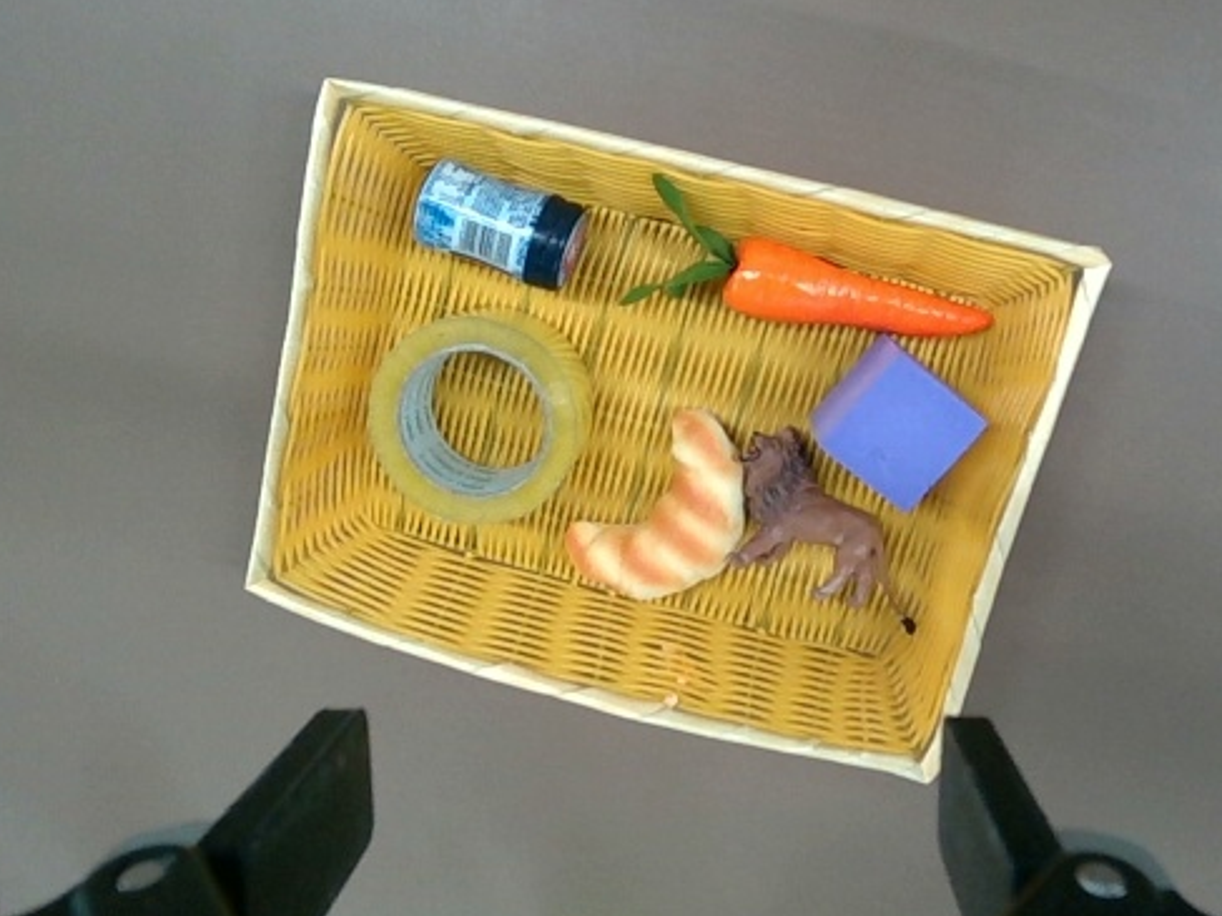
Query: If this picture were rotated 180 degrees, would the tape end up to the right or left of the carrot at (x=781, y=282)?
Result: right
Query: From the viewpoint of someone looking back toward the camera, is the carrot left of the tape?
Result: yes
